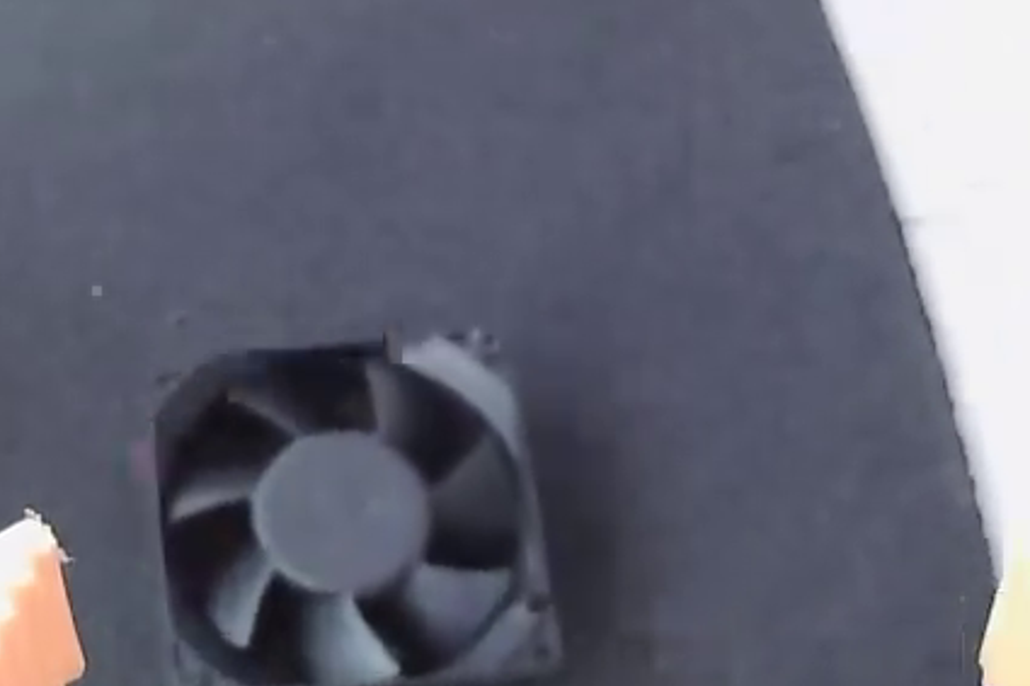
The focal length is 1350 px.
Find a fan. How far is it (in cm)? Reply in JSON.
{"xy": [352, 519], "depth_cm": 31.7}
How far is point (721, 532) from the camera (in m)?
0.359
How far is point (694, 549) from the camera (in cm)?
35.6
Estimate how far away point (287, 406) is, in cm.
33.1
